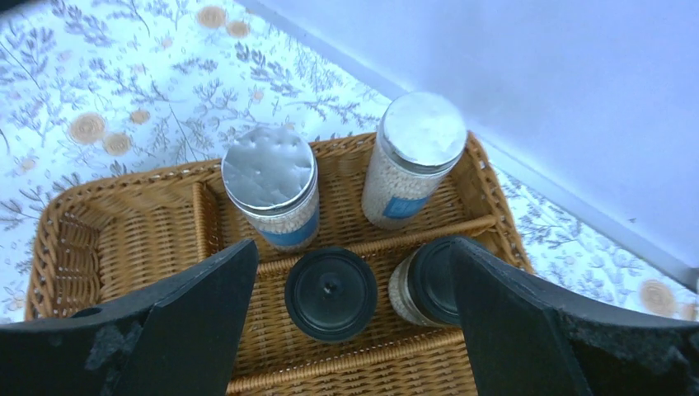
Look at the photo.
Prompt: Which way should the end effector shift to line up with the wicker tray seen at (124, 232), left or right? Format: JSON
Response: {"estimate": "left"}

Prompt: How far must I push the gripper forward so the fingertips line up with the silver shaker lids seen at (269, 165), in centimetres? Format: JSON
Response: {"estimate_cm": 7.4}

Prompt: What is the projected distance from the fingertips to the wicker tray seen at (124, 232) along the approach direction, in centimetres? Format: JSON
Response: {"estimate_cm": 11.5}

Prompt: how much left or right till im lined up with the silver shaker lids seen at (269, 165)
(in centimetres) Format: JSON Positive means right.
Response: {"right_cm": -5.0}

